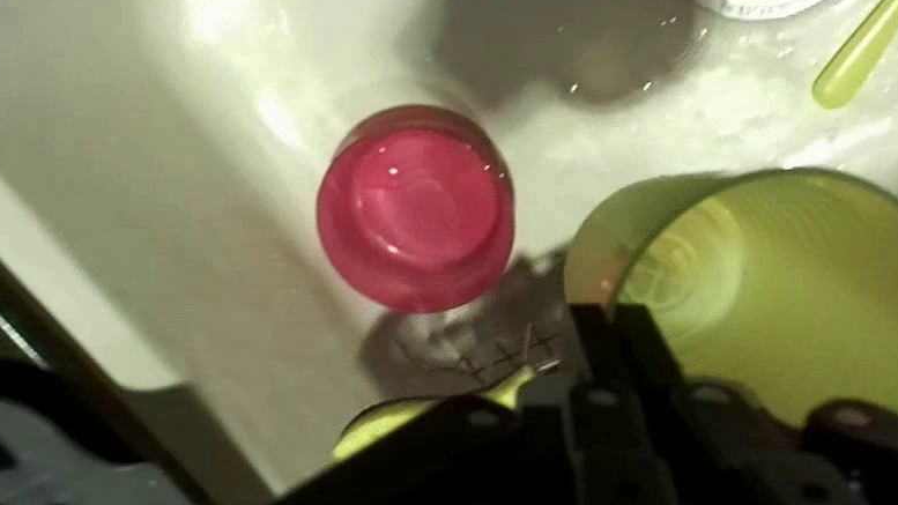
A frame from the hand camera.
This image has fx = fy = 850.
Can you tell how far the translucent yellow-green cup is from the camera in cm?
About 22.3 cm from the camera.
How wide does the pink bowl measure in cm?
Around 12.4 cm, I'd say.
